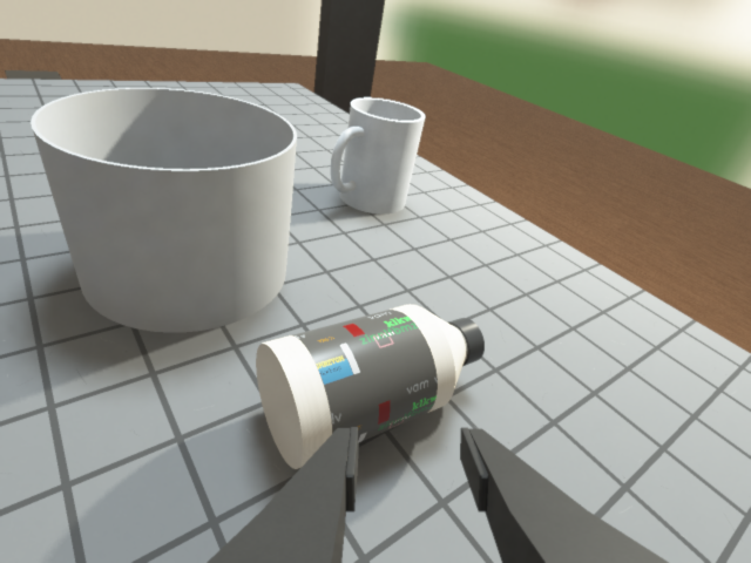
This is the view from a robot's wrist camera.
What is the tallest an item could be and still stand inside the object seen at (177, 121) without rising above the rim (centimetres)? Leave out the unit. 11
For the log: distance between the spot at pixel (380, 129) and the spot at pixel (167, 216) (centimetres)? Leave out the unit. 25
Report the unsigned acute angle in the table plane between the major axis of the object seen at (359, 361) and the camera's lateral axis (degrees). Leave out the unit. 31
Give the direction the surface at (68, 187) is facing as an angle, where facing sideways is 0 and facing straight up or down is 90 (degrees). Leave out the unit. 1
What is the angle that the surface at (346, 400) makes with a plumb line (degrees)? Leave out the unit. 39
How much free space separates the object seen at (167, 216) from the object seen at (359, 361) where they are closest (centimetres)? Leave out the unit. 7
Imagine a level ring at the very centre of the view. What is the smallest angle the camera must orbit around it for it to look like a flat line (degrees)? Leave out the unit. 35
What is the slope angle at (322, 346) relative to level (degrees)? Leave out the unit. 3
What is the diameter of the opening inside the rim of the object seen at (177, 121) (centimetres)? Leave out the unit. 15
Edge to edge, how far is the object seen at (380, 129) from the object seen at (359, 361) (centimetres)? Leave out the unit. 21
